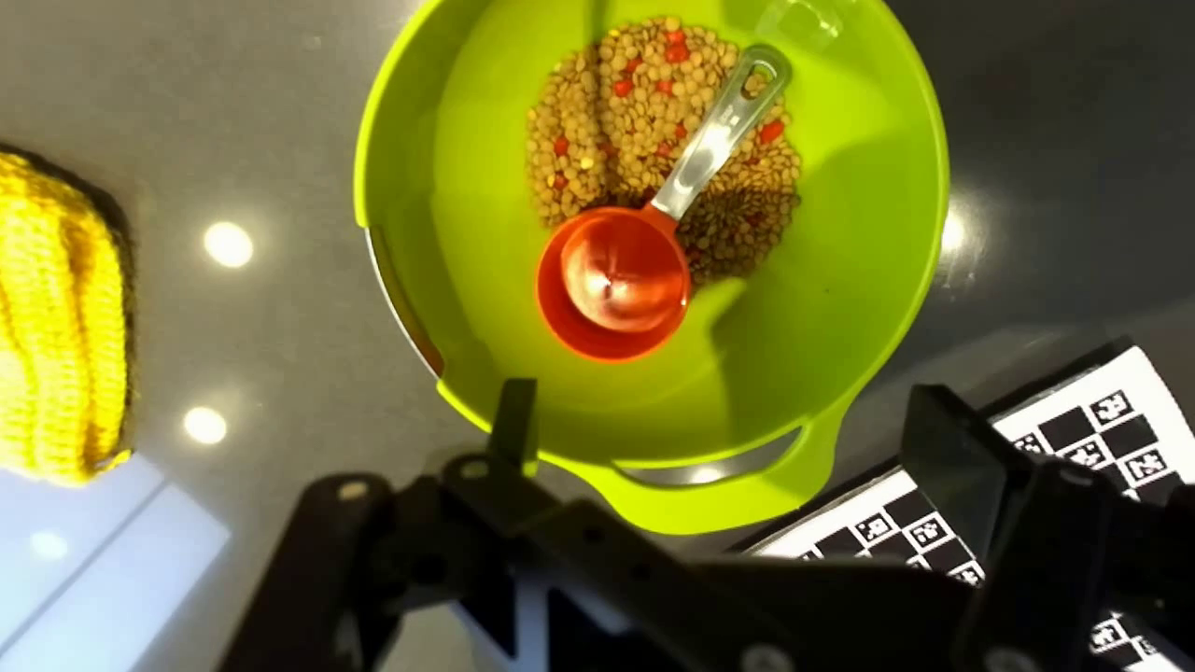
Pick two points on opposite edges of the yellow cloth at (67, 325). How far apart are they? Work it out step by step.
True size ≈ 16.6 cm
Endpoints: (67, 171), (67, 485)
Size in the image = 485 - 171 = 314 px
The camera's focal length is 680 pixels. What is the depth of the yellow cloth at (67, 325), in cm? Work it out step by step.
Depth = focal length * true size / size in the image = 680 * 16.6 / 314 = 35.9 cm
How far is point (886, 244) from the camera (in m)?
0.234
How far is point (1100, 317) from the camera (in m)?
0.311
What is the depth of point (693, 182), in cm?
25.5
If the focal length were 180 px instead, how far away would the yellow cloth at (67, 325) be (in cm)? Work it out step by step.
Depth = focal length * true size / size in the image = 180 * 16.6 / 314 = 9.5 cm
